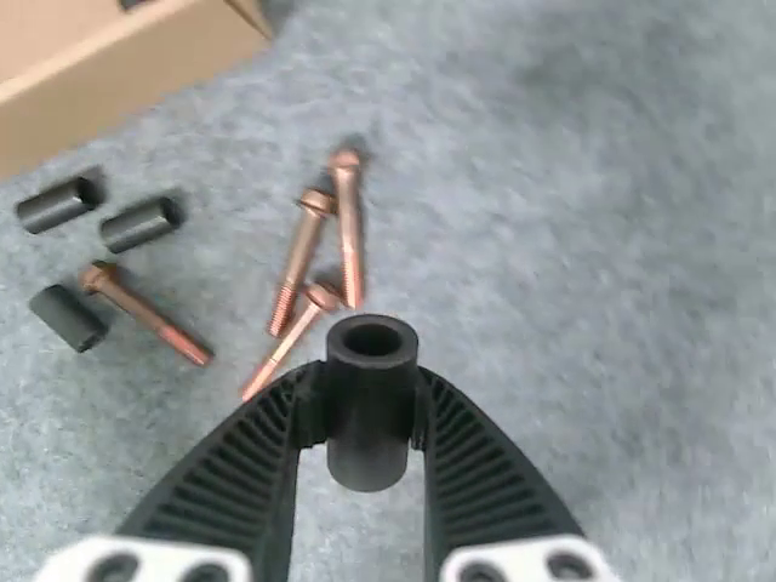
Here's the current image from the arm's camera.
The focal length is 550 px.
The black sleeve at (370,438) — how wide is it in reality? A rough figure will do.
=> 2 cm
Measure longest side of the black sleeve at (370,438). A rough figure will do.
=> 4 cm
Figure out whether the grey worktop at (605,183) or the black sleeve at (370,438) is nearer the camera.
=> The black sleeve
